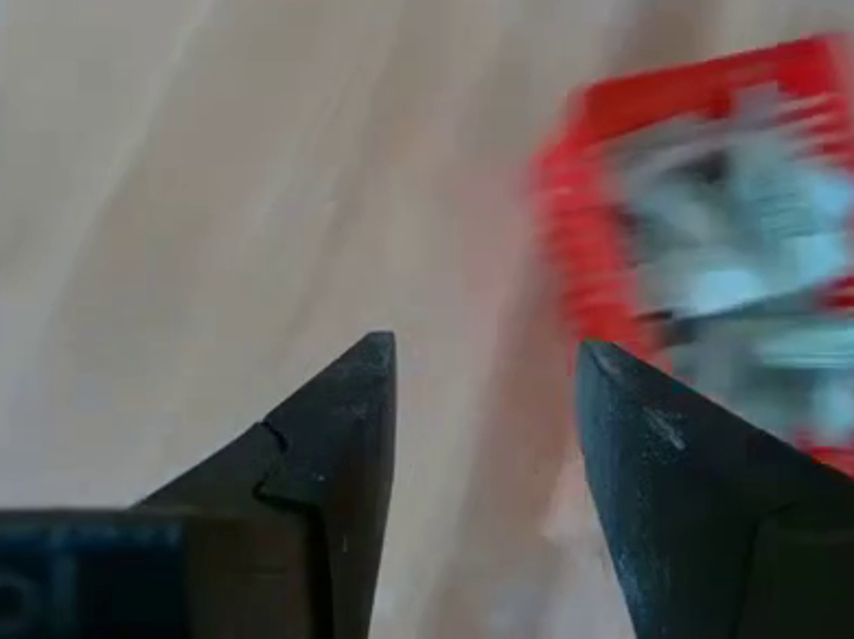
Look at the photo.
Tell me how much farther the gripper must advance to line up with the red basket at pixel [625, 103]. Close to 13.0 centimetres.
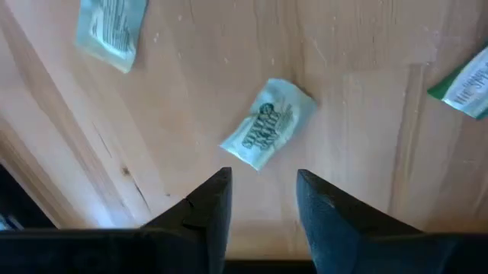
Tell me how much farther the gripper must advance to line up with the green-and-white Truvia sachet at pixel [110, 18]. Close to 4.7 centimetres.
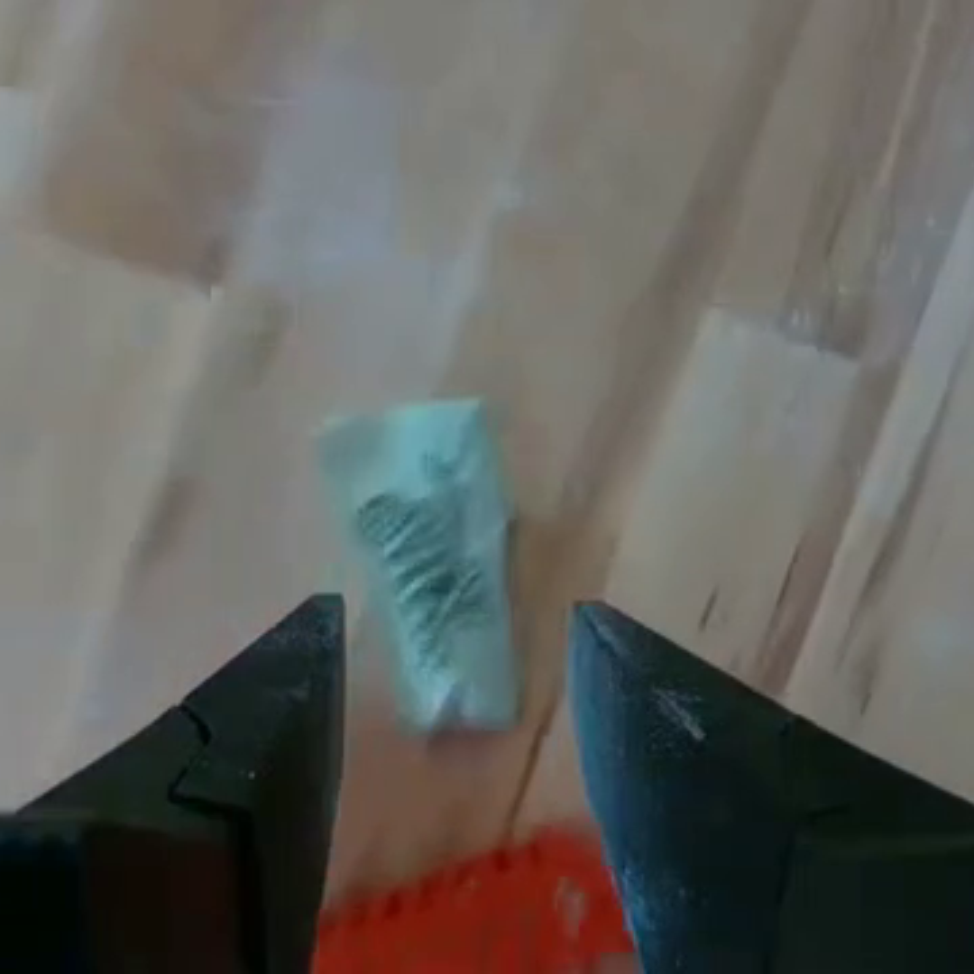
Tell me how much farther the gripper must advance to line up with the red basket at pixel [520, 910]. Close to 3.9 centimetres.
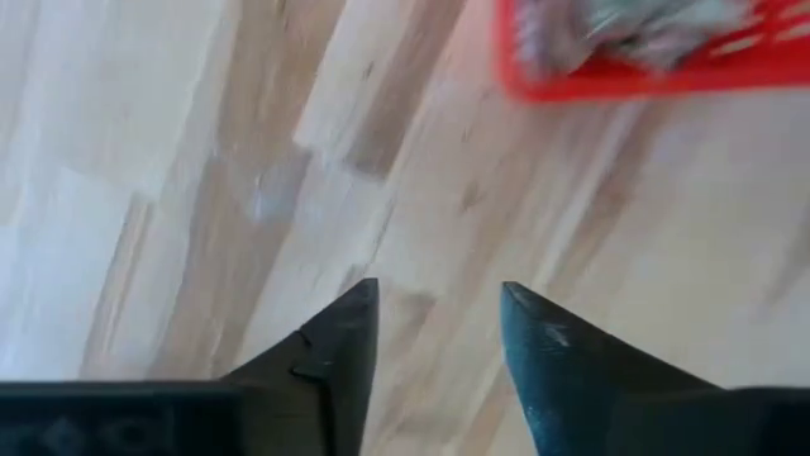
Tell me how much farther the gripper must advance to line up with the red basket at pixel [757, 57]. Close to 9.3 centimetres.
